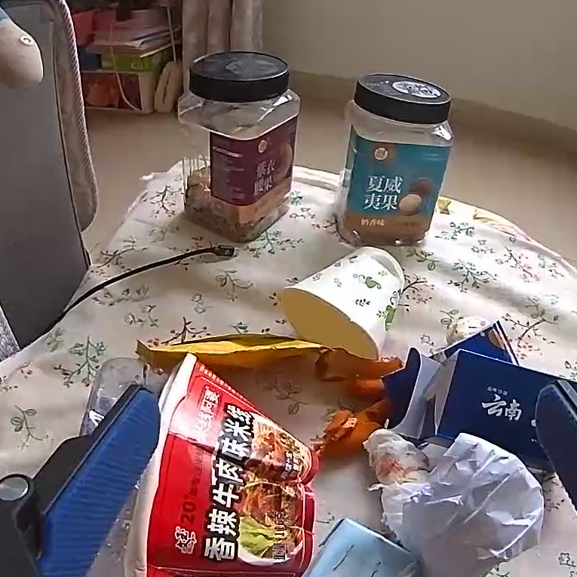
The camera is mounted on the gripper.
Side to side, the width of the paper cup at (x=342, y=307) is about 76 mm.
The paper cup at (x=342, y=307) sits 333 mm from the camera.
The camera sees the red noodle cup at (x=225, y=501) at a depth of 188 mm.
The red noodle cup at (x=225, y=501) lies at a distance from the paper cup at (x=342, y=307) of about 172 mm.
